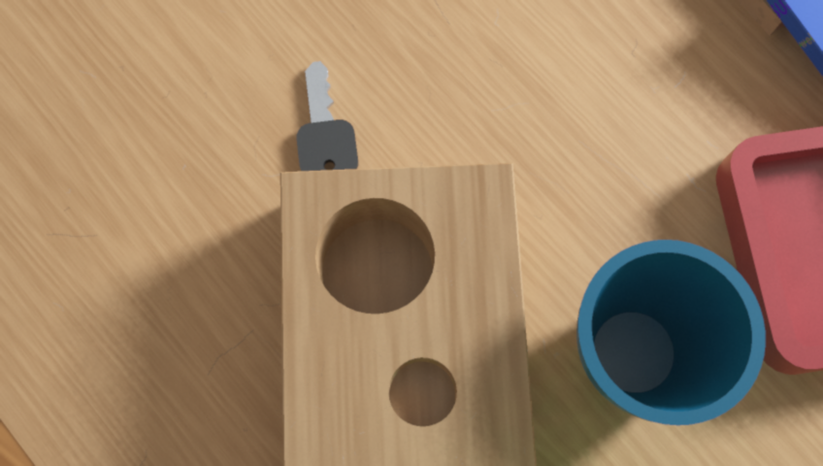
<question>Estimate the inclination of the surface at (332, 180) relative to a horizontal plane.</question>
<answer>0 deg</answer>
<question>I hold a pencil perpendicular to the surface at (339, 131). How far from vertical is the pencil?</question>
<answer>0 deg</answer>
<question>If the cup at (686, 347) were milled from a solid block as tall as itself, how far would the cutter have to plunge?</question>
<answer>4.4 centimeters</answer>
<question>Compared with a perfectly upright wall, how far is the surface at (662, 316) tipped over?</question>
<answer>15 deg</answer>
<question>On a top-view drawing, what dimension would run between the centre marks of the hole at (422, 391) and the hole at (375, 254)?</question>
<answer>4.3 centimeters</answer>
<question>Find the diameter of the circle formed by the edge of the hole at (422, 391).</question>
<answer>2.0 centimeters</answer>
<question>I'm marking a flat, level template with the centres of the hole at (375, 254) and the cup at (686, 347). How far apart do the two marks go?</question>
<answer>8.6 centimeters</answer>
